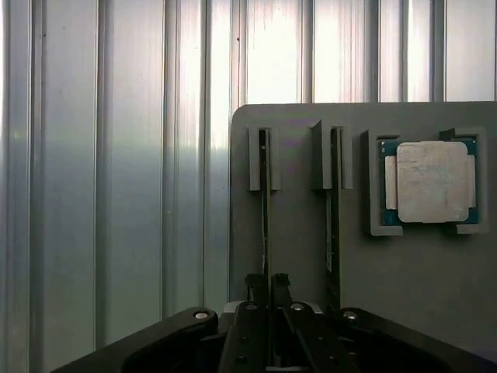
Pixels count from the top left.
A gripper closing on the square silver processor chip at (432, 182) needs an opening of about 4.2 centimeters.
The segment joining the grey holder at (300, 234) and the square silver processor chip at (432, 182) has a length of 7.5 centimeters.
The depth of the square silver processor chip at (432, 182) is 16.0 centimeters.
